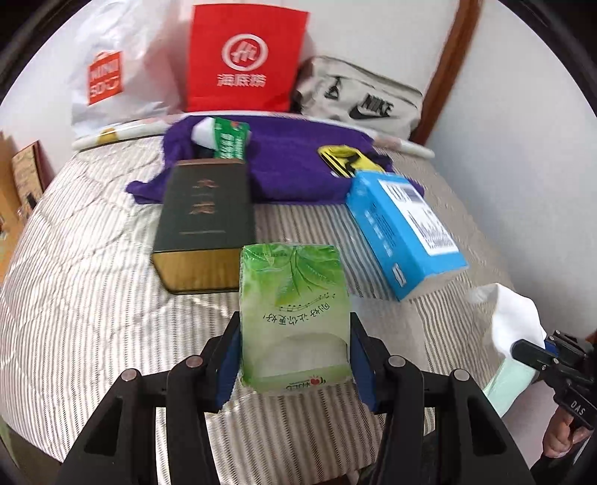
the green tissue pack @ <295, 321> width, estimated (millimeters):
54
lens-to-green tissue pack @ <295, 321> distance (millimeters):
104
